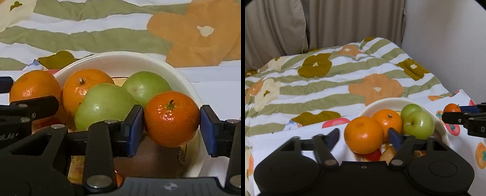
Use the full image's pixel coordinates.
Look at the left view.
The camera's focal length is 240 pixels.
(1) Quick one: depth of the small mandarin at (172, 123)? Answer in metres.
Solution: Roughly 0.130m from the viewpoint.
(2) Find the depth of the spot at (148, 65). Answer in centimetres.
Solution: Roughly 26.7cm from the viewpoint.
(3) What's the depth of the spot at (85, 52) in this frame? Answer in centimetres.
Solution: Maybe 62.9cm.
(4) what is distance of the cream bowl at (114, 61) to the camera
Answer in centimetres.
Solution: The depth is 28.5cm.
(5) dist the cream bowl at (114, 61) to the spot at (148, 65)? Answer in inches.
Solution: 1.7in
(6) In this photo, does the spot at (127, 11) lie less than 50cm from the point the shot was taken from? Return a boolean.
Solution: False
